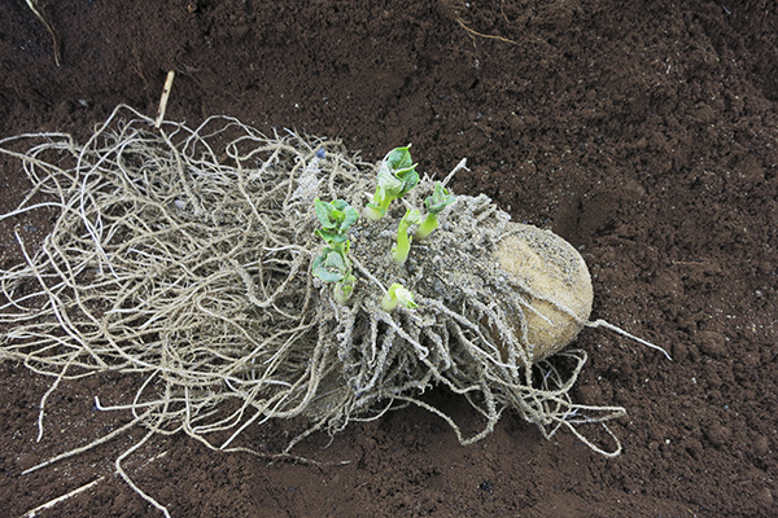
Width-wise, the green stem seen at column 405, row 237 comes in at six millimetres.
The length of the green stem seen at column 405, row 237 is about twenty-two millimetres.
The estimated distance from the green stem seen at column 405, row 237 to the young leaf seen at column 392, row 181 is twenty-eight millimetres.
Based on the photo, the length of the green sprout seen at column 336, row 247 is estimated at thirty-nine millimetres.
